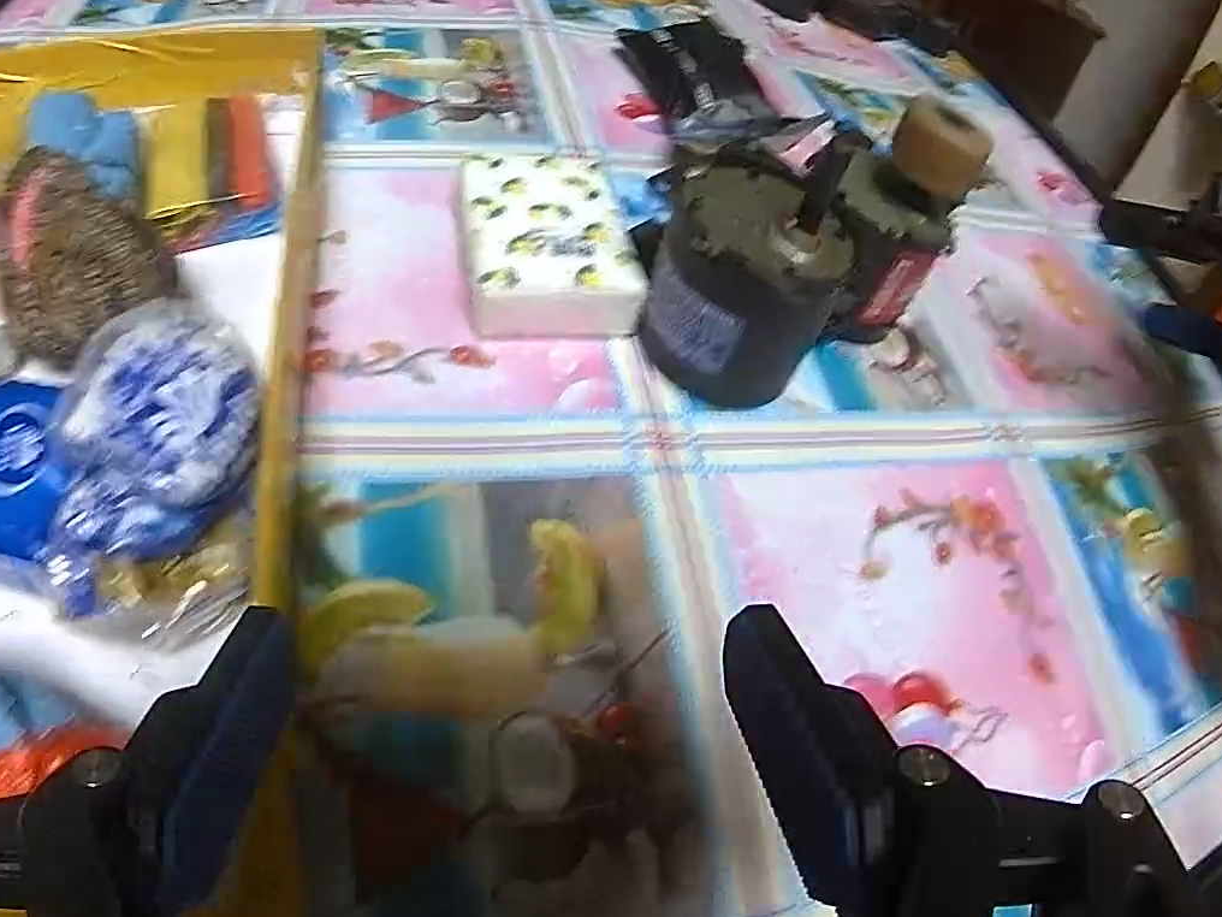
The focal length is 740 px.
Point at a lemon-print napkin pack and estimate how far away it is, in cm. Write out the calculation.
Position in the image: (547, 241)
Opposite edges: (463, 247), (632, 247)
Size in the image = 632 − 463 = 169 px
Real size ≈ 5.4 cm
Depth = focal length × real size ÷ size in the image = 740 × 5.4 ÷ 169 = 23.6 cm
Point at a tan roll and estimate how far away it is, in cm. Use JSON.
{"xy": [936, 142], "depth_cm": 19.7}
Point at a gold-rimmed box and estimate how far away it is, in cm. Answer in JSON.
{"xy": [292, 260], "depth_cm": 20.2}
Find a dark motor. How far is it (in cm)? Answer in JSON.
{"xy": [728, 284], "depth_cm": 19.5}
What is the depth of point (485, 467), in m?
0.205
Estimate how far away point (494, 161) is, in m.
0.254
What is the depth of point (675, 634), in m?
0.182
